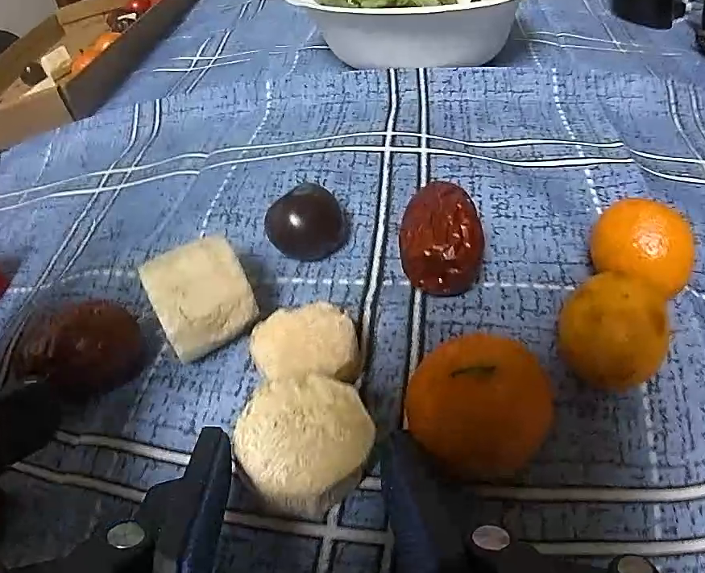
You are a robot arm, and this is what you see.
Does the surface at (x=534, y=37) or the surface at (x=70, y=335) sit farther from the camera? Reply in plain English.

The surface at (x=534, y=37), I'd say.

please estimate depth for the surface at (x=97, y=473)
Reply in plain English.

I'd estimate 13.1 cm.

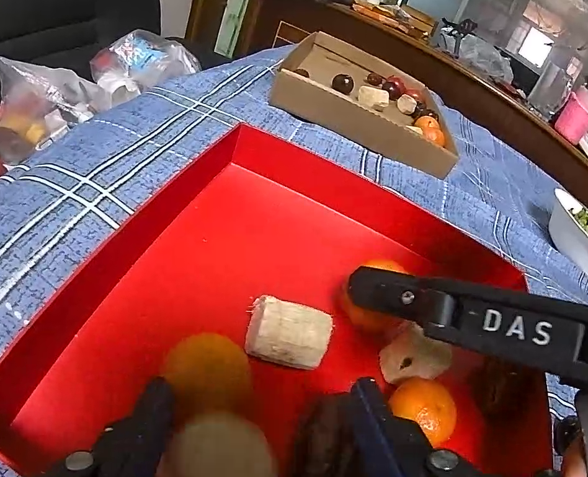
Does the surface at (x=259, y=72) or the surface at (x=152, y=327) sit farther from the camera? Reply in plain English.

The surface at (x=259, y=72), I'd say.

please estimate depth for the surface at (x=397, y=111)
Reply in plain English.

I'd estimate 50.7 cm.

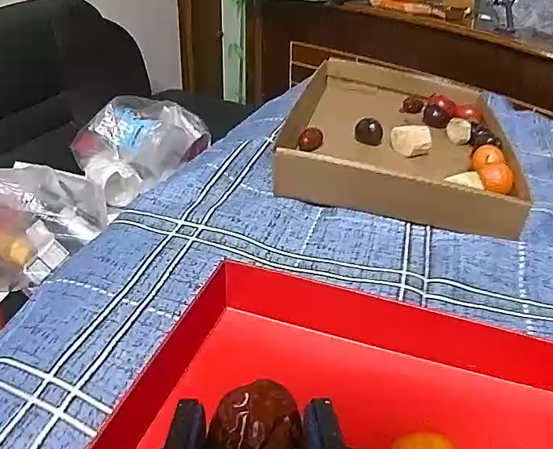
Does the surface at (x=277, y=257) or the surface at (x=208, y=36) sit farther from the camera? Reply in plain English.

The surface at (x=208, y=36), I'd say.

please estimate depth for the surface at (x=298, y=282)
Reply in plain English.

I'd estimate 24.7 cm.

